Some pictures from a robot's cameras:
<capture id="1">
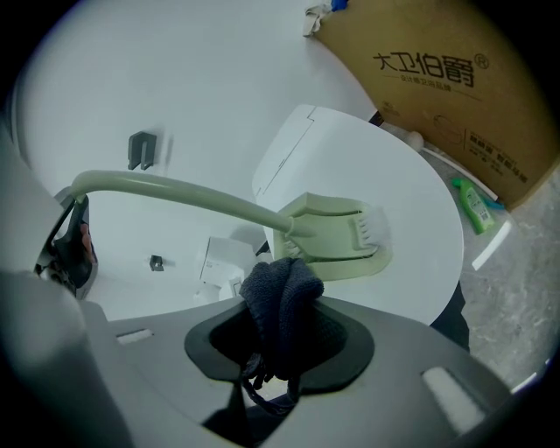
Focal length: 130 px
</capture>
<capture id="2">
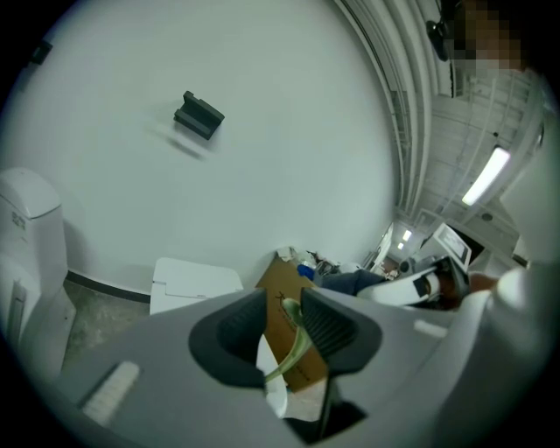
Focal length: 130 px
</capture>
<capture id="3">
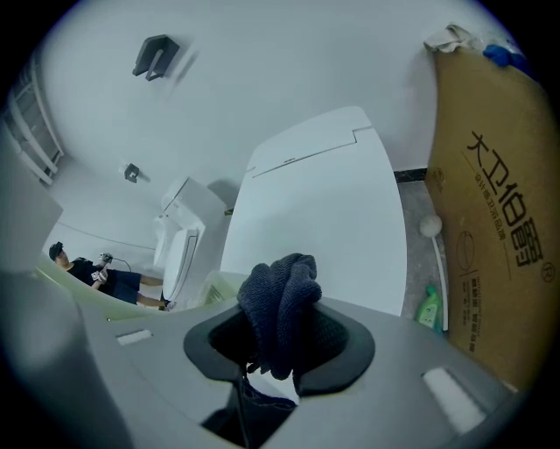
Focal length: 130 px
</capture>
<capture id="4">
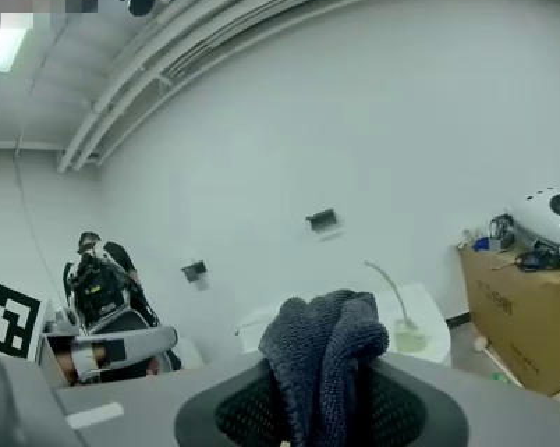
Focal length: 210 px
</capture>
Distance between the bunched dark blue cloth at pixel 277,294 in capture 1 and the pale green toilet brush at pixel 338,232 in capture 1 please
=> approximately 0.095 m
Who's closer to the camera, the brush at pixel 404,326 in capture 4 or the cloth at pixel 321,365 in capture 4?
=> the cloth
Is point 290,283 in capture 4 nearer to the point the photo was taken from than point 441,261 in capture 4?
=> nope
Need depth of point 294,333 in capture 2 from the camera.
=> approximately 0.673 m
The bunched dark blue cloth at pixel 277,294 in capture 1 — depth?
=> approximately 0.085 m
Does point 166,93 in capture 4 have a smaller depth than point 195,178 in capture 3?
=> nope
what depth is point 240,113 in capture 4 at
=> approximately 1.527 m
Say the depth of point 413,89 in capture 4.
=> approximately 1.092 m
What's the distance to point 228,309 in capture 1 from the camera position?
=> approximately 0.071 m
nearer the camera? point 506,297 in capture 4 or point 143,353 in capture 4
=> point 143,353 in capture 4
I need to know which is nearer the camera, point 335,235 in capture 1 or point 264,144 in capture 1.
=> point 335,235 in capture 1
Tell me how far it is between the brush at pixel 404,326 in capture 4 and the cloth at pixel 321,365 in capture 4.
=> approximately 0.828 m
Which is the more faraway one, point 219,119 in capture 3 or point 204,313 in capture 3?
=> point 219,119 in capture 3
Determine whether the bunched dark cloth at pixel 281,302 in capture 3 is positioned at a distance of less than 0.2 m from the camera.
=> yep
